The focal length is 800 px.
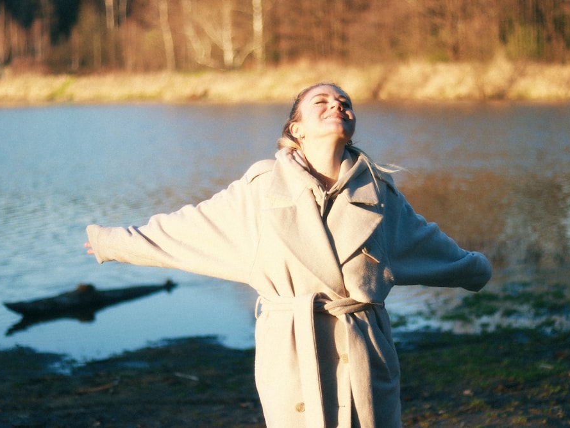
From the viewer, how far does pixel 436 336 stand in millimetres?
7585

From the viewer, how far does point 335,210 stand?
2.89 meters

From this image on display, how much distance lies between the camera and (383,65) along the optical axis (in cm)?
4337

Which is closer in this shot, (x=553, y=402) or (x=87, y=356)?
(x=553, y=402)

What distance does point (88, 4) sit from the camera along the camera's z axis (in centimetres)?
7301

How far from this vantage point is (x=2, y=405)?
5.82 m

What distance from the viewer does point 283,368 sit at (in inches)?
113

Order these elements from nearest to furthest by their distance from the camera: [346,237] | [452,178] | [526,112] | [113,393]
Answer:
[346,237]
[113,393]
[452,178]
[526,112]

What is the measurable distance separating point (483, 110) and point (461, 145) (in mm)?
10084

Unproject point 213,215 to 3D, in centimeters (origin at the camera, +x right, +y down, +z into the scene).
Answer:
(-27, 0, 306)

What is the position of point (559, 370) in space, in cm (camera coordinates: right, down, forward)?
(196, 112, 575)

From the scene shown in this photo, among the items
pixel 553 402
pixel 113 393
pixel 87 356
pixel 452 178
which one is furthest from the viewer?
pixel 452 178

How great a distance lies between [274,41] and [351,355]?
167ft

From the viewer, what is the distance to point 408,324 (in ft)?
26.7

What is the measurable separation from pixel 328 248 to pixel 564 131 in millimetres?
24852

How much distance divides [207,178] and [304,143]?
17.3m

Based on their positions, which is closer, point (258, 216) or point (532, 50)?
point (258, 216)

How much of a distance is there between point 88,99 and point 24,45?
2143 cm

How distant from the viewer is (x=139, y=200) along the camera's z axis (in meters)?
17.5

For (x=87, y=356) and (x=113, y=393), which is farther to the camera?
(x=87, y=356)

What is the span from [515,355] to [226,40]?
46.3 meters

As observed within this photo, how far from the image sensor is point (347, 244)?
284 cm

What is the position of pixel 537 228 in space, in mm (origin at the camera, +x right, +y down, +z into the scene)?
(4097, 239, 13026)
